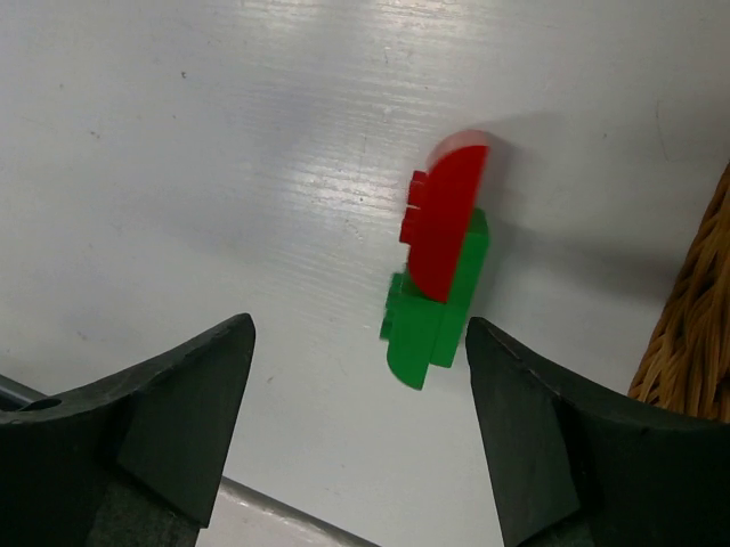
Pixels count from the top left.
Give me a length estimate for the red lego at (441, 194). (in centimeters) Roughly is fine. 6 centimeters or so.
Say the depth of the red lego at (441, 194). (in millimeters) Roughly 157 millimeters from the viewpoint.
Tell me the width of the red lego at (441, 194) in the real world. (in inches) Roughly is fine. Something like 1 inch.
